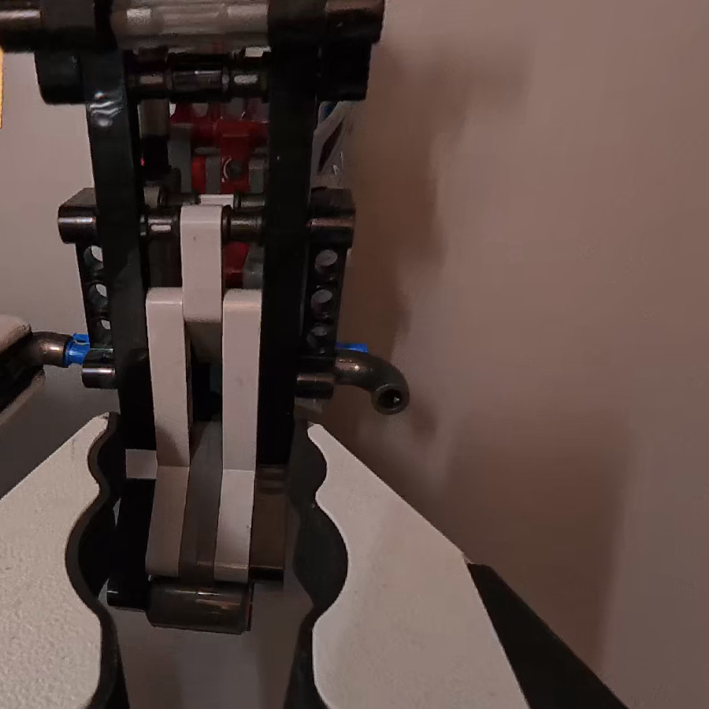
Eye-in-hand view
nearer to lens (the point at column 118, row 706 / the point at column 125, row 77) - The point at column 118, row 706
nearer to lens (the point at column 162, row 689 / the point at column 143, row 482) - The point at column 143, row 482
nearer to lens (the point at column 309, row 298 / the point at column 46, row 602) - The point at column 46, row 602
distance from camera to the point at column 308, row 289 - 14.0 centimeters
